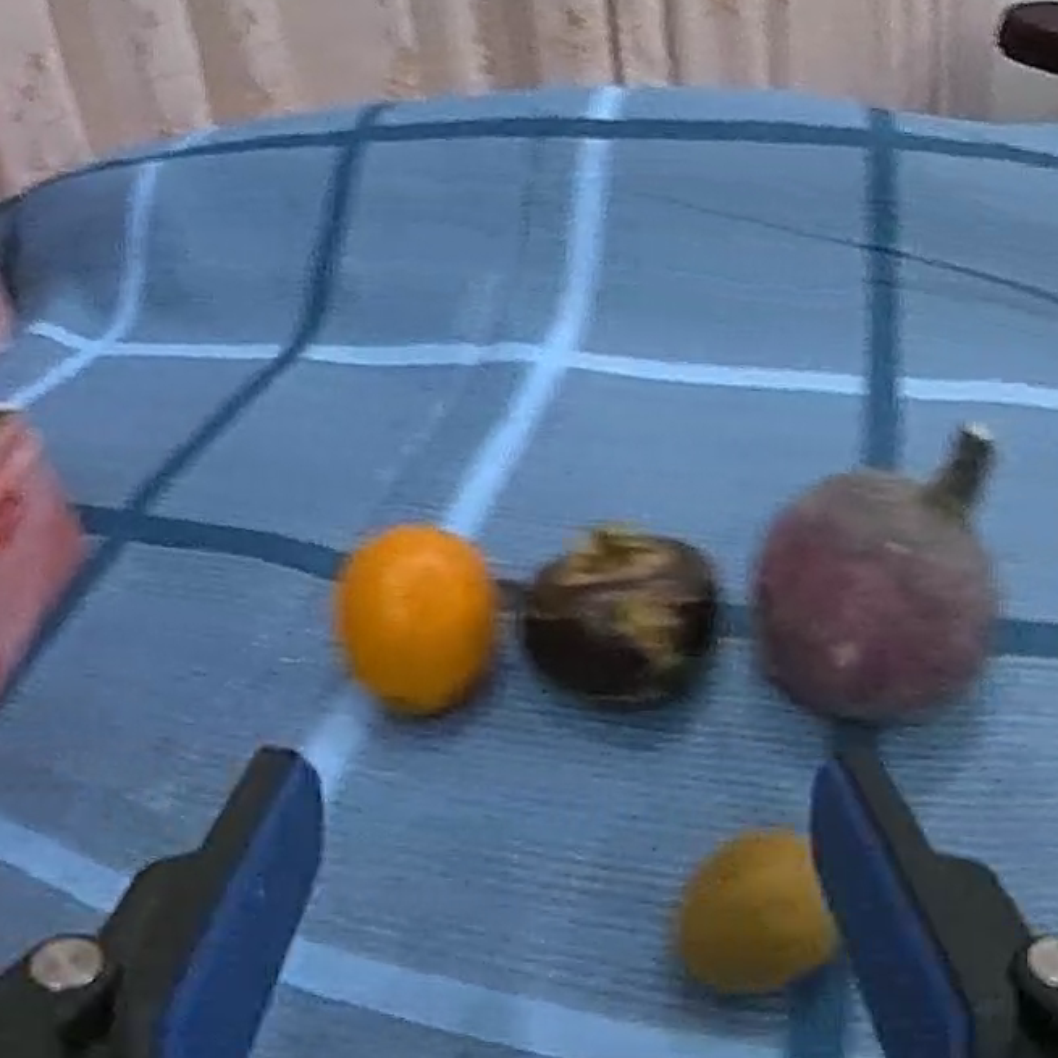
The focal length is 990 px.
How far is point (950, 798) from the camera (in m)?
0.174
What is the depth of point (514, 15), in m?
1.291
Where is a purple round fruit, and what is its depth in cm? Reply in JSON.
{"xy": [871, 583], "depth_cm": 16.9}
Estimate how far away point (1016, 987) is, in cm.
7.1
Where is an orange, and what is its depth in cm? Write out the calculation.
Location: (412, 590)
Opposite edges: (415, 524), (415, 713)
Span in pixels = 713 − 524 = 189 px
True span ≈ 4.0 cm
Distance from the camera = focal length × true span / span in pixels = 990 × 4.0 / 189 = 21.0 cm
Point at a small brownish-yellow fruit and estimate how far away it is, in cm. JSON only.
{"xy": [753, 919], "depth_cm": 14.1}
